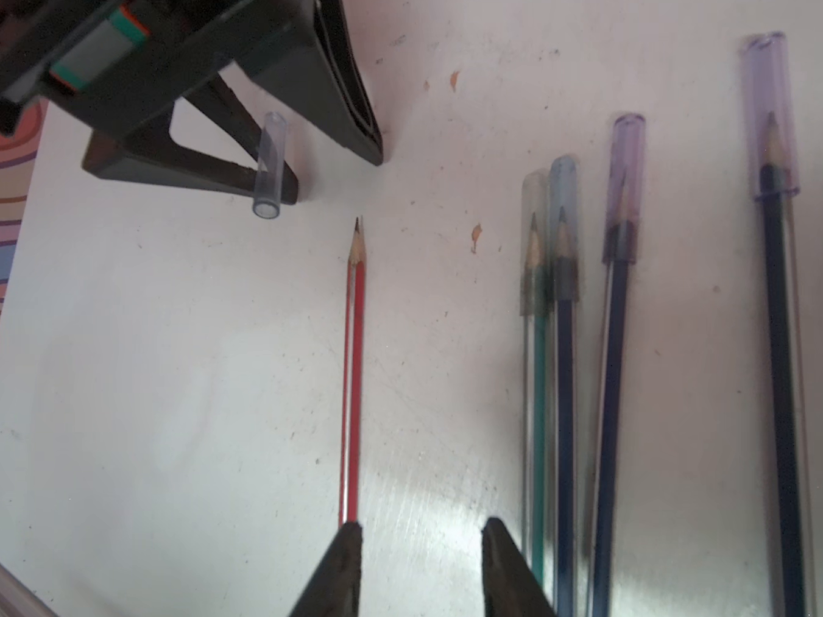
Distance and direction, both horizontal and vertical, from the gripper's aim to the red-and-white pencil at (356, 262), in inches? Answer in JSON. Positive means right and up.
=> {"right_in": -1.2, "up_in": 1.0}
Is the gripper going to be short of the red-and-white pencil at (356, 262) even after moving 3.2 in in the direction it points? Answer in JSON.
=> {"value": true}
